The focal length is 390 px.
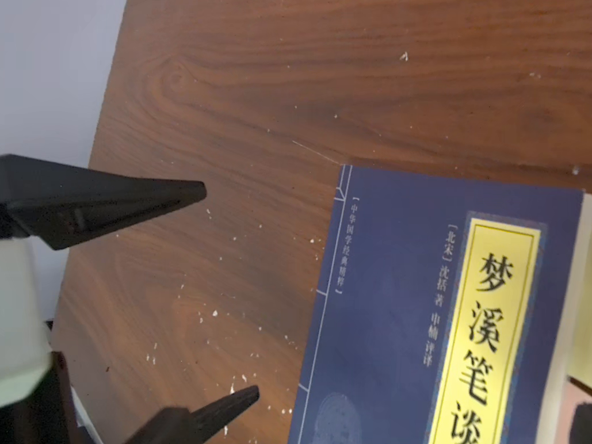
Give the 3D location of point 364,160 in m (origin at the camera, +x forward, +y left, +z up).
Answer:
(0.214, -0.040, 0.033)

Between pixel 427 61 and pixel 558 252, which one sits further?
pixel 427 61

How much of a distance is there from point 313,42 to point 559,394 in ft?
0.752

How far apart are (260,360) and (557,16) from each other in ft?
0.789

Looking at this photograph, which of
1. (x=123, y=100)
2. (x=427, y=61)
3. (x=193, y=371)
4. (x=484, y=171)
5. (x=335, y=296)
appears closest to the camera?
(x=484, y=171)

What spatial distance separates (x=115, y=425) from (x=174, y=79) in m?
0.306

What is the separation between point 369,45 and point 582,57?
0.116 metres

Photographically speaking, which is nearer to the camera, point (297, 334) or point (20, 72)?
point (297, 334)

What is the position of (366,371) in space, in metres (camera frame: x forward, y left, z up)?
(0.194, -0.037, -0.069)

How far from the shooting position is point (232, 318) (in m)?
0.287

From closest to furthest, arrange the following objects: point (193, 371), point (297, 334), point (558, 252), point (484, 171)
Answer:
point (558, 252), point (484, 171), point (297, 334), point (193, 371)

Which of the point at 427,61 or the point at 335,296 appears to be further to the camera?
the point at 335,296

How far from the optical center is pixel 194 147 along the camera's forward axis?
1.168 ft

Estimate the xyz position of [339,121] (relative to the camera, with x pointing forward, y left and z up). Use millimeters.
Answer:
(231, -28, 58)

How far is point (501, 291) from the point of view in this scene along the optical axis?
0.146m

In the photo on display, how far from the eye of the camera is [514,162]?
0.503ft

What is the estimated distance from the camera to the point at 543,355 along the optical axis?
13.4 cm

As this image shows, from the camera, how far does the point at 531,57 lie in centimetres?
15.1

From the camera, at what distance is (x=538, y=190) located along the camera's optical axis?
138mm

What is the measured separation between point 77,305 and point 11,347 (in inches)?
17.58

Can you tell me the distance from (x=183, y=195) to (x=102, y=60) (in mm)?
427

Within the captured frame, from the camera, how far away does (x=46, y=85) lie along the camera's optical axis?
1.748ft

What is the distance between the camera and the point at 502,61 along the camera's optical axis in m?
0.161
